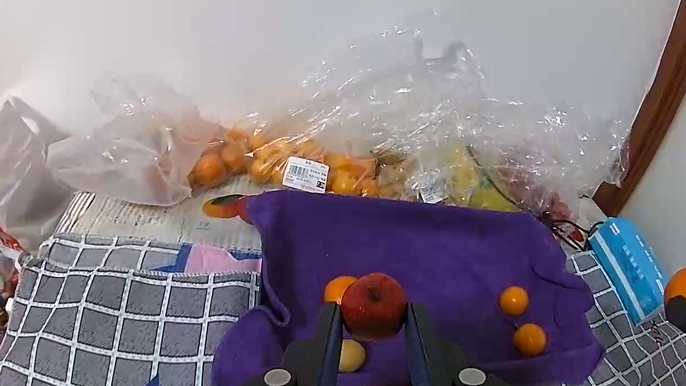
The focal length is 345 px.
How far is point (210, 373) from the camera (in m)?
0.226
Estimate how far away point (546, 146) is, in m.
0.372
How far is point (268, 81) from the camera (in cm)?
41.0
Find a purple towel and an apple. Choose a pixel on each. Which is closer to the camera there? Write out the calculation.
Purple towel: pixel (435, 251), depth ~ 39.0 cm
Apple: pixel (375, 305), depth ~ 11.4 cm
Depths: 11.4 < 39.0
Closer to the camera: apple
